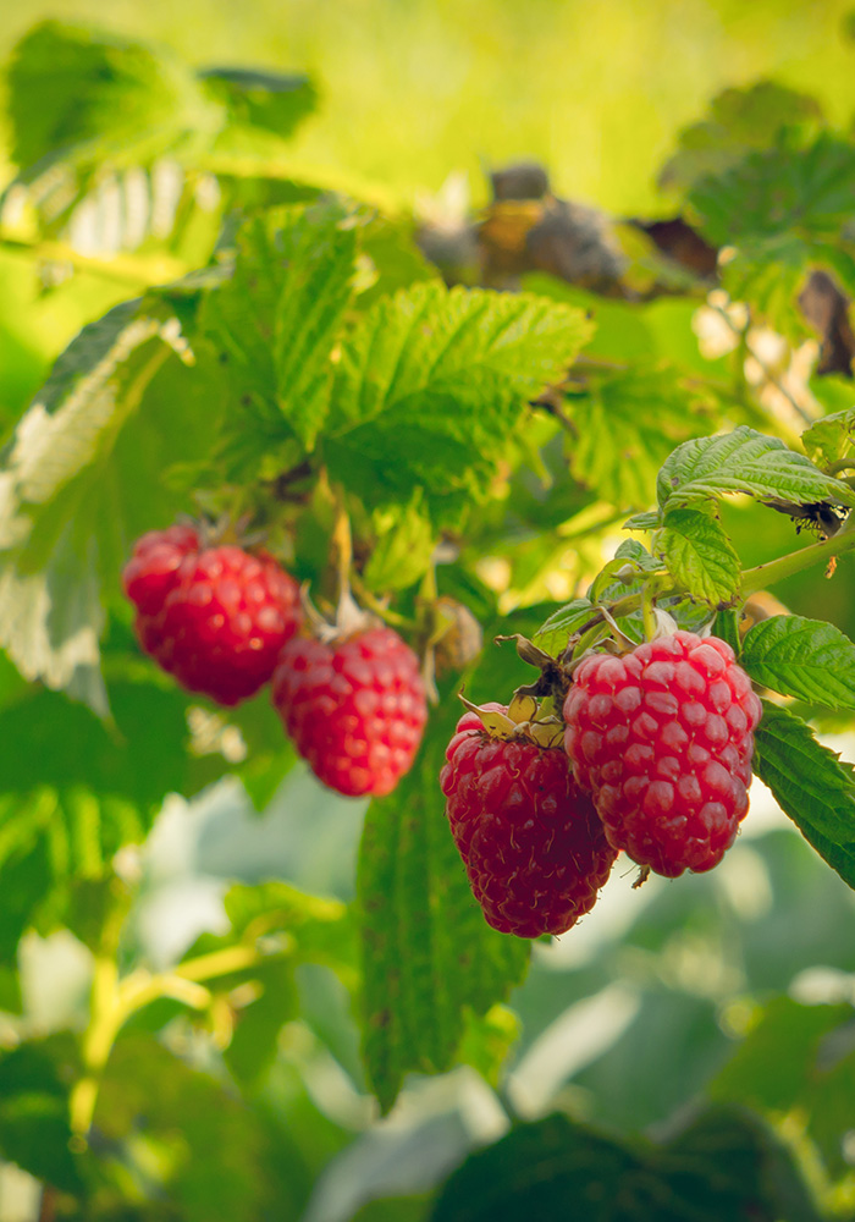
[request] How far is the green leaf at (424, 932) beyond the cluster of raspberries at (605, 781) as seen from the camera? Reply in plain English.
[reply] Roughly 0.065 m farther from the camera.
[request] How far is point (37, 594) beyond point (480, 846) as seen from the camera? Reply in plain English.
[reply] Roughly 0.069 m farther from the camera.
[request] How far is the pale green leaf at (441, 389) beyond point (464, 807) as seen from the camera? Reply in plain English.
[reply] Roughly 0.044 m farther from the camera.
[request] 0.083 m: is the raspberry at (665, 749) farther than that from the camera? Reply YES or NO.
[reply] YES
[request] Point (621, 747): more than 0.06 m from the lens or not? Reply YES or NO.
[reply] YES
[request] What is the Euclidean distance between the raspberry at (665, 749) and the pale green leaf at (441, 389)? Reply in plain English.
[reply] Roughly 0.070 m in a straight line.
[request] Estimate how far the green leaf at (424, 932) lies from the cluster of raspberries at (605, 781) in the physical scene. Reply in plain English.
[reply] I'd say 0.072 m.
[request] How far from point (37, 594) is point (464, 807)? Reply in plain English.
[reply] Around 0.092 m, point to point.
